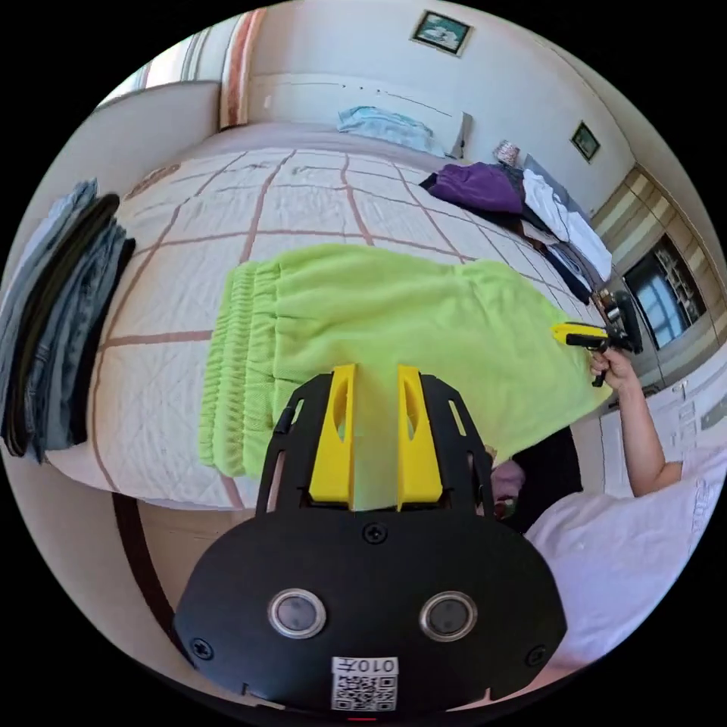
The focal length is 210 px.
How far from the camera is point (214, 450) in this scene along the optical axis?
0.12m

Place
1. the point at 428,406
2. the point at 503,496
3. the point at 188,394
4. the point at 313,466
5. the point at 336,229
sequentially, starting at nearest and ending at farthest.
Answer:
the point at 313,466 → the point at 428,406 → the point at 188,394 → the point at 336,229 → the point at 503,496

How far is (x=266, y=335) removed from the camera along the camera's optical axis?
160 millimetres

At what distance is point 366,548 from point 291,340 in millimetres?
152

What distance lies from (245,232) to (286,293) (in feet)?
0.72

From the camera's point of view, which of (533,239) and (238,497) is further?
(533,239)

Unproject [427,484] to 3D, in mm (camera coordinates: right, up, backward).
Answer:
(21, -38, -65)

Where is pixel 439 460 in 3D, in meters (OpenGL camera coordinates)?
(0.027, -0.033, -0.072)

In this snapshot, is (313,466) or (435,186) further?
(435,186)

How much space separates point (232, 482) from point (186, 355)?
13.4 centimetres

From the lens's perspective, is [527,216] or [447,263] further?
[527,216]

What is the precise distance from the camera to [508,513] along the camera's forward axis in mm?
400

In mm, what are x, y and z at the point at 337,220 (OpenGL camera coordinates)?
(-52, 273, -327)

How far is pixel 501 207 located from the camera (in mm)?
499

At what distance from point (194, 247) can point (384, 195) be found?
1.445 feet

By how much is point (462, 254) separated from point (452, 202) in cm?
34.3

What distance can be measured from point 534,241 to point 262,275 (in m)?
0.99

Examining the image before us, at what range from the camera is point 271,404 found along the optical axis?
14.5 cm

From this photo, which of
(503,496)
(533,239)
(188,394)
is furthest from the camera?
(533,239)

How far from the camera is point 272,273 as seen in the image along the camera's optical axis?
0.580ft

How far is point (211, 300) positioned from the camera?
20.3 cm

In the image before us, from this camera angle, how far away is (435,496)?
0.200 feet

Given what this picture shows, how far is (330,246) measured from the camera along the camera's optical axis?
201 mm
